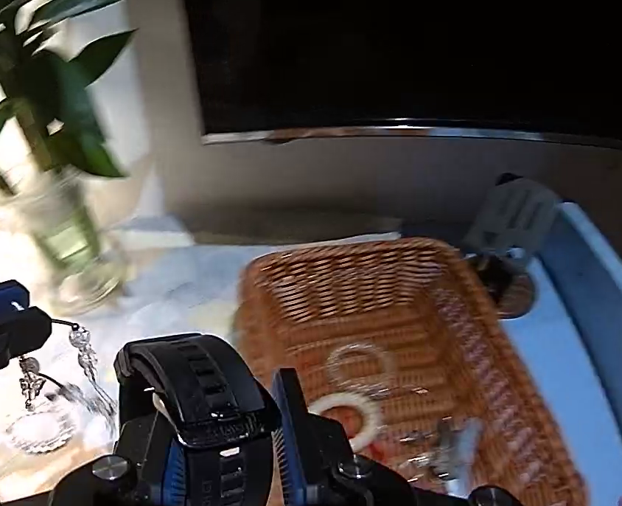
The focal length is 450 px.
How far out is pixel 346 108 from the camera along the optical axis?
0.363 meters

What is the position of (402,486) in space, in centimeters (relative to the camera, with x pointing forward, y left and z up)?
(7.3, -1.8, -4.1)

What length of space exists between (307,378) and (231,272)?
170 mm

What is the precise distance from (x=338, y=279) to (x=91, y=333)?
25.0 cm

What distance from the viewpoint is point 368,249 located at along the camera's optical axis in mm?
401

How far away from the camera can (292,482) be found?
7.7 cm

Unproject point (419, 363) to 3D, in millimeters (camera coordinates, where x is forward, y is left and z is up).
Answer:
(365, -93, -90)

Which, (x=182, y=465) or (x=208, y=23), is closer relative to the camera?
(x=182, y=465)

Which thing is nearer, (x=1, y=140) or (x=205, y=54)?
(x=205, y=54)

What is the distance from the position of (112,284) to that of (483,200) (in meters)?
0.444

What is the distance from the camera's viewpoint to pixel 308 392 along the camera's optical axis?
33.4cm

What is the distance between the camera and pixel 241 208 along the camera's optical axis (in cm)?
53.6

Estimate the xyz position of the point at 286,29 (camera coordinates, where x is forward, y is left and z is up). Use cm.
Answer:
(32.6, 1.4, 17.6)

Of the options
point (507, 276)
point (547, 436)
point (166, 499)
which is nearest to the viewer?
point (166, 499)

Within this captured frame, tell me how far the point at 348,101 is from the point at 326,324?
0.633 feet

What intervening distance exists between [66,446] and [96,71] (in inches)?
12.67

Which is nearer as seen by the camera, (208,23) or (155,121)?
(208,23)

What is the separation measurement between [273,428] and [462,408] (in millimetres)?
277

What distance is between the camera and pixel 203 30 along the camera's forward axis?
1.062 ft

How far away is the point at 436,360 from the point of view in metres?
0.368

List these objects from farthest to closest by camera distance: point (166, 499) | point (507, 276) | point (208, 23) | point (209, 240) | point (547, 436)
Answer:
point (209, 240), point (507, 276), point (208, 23), point (547, 436), point (166, 499)

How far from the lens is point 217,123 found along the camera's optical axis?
1.211ft

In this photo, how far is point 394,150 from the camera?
49.2cm
